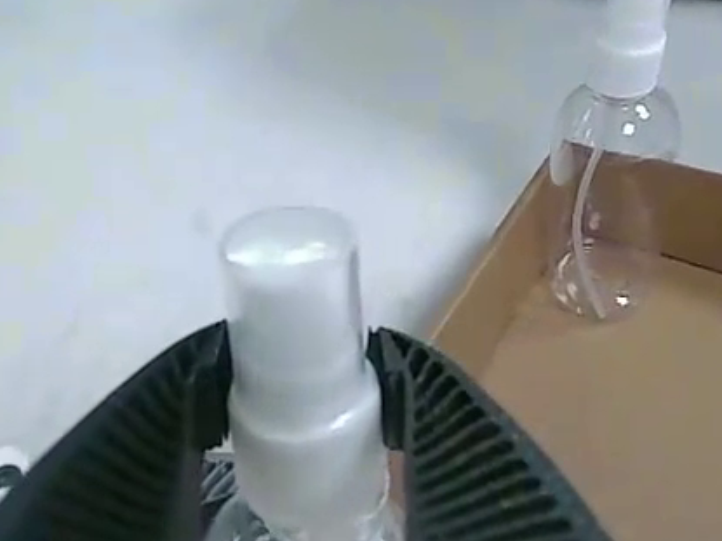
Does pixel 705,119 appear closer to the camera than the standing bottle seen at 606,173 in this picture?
no
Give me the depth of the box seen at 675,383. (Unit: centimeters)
29.3 cm from the camera.
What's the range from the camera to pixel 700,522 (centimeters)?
Maybe 26.0 cm.
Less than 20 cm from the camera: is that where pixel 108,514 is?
yes
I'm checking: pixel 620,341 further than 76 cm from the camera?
no
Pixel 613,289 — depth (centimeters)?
Around 31.0 cm.
